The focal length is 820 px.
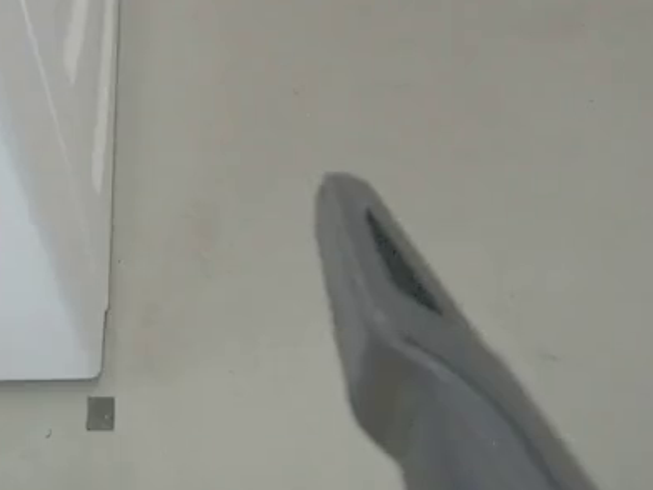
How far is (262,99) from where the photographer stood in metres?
0.619

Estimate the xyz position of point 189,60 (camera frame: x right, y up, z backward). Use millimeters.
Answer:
(-107, 146, -634)

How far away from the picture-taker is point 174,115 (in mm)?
606

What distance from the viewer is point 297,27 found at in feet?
2.158

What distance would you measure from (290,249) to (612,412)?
0.205 meters

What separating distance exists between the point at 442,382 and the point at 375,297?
0.040 feet

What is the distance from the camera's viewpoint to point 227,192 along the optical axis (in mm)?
574

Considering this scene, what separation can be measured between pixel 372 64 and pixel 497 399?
579 mm

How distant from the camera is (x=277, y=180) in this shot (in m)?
0.583

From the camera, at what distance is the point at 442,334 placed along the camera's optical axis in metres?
0.090

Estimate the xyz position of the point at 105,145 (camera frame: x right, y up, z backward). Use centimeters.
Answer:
(-14.9, 6.7, -53.8)

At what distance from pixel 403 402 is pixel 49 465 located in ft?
1.409

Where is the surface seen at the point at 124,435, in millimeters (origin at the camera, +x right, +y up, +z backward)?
(-119, -113, -482)

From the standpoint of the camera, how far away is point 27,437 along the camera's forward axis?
18.64 inches

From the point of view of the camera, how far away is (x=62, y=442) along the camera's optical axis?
47.5 cm

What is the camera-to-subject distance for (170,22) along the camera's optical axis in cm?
65.4

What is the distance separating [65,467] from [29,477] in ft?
0.072
